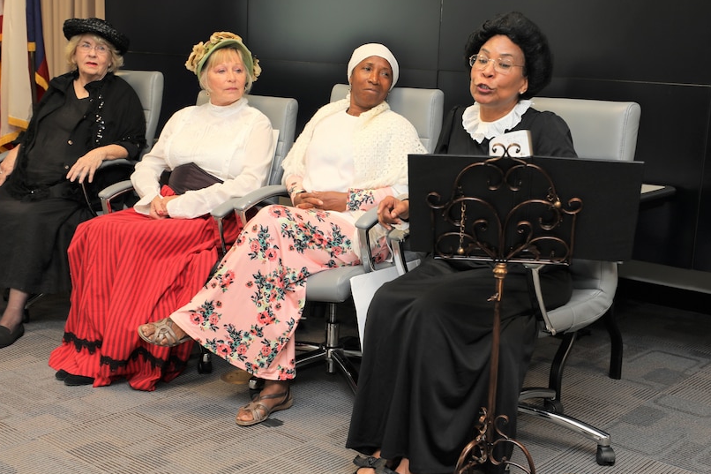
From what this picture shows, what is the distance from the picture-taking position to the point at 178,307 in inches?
133

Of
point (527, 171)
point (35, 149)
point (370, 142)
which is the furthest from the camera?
point (35, 149)

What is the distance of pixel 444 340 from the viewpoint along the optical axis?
251 cm

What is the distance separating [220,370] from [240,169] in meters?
0.82

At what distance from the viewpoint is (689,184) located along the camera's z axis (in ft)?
11.8

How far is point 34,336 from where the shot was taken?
12.8 feet

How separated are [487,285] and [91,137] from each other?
2.18 meters

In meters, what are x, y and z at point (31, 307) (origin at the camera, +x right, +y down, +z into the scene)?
(-1.57, 0.34, 4.31)

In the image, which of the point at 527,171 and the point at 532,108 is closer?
the point at 527,171

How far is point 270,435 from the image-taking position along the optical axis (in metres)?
2.96

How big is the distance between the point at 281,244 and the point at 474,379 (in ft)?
2.98

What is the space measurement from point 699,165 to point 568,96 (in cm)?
64

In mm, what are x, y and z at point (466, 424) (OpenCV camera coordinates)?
(310, 524, 2515)

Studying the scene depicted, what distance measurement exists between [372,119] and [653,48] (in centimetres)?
119

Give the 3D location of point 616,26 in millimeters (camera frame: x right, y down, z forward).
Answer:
(1075, -870, 3690)

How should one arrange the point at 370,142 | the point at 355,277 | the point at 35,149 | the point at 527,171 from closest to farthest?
the point at 527,171
the point at 355,277
the point at 370,142
the point at 35,149

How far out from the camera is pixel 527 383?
11.4ft

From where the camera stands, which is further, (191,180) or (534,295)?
(191,180)

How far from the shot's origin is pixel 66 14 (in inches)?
247

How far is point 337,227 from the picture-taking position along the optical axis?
325cm

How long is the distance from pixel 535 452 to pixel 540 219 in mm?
933

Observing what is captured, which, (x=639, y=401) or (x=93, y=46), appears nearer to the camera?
(x=639, y=401)

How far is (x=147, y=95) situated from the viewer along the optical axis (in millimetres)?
4250
